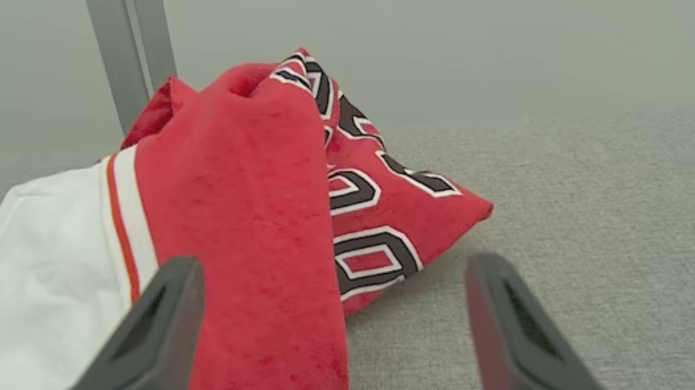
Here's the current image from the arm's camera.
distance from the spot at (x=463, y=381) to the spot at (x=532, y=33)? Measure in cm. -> It comes to 54.3 cm.
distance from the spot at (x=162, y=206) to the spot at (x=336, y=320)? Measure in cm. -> It comes to 7.0 cm.
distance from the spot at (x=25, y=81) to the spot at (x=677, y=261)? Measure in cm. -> It comes to 66.3 cm.
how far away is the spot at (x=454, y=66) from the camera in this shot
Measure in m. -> Close to 0.711 m.
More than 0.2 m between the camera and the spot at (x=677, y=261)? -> Yes
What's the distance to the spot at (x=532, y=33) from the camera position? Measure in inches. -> Roughly 27.4 in from the viewpoint.
